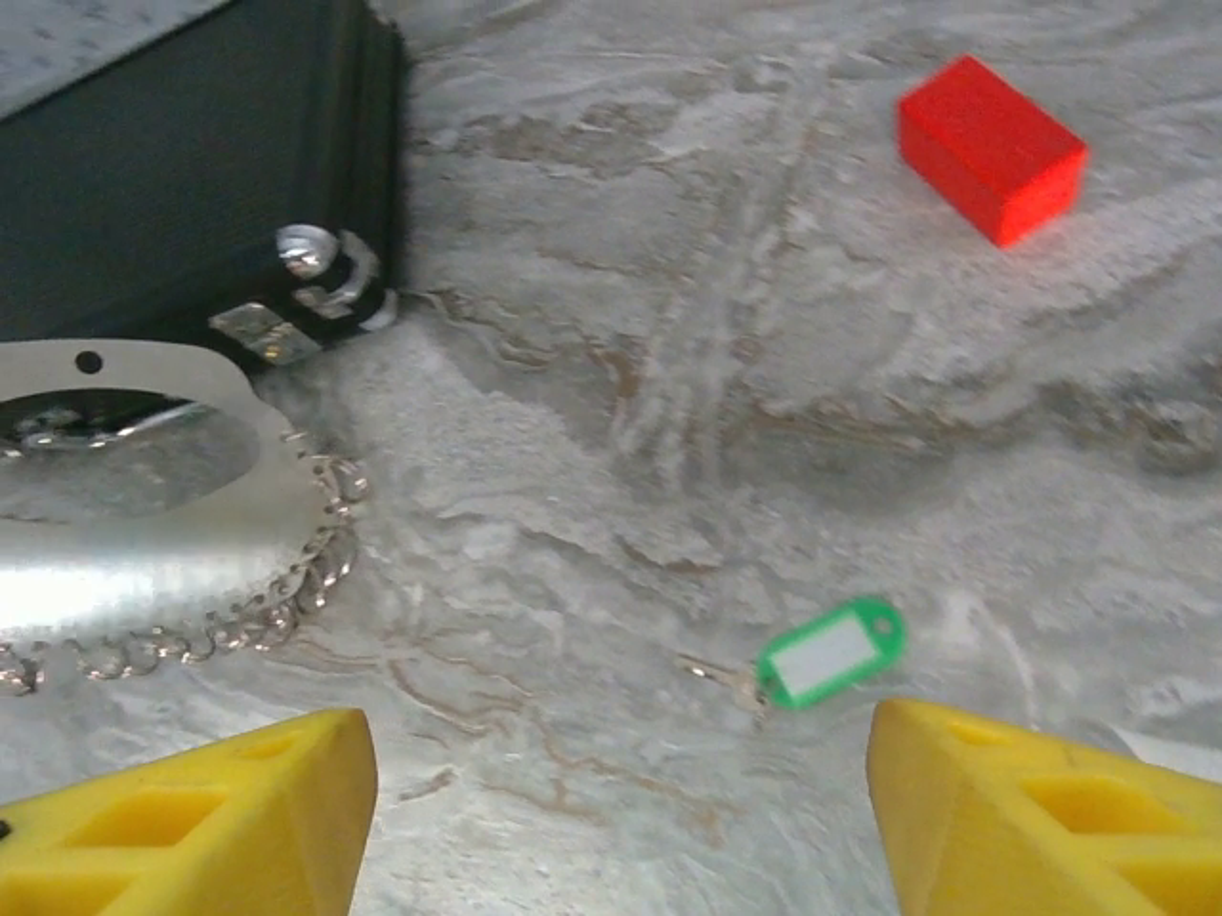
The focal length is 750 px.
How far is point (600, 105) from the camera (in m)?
0.357
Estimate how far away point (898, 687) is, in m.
0.226
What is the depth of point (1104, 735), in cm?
20.3
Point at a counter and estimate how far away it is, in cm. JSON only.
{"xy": [631, 382], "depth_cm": 29.7}
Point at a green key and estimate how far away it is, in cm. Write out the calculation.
Position in the image: (825, 653)
Endpoints: (758, 690), (902, 616)
Apparent size = sqrt((902 - 758)^2 + (690 - 616)^2) = 162 px
Actual size ≈ 5.1 cm
Distance from the camera = focal length * actual size / apparent size = 750 * 5.1 / 162 = 23.6 cm
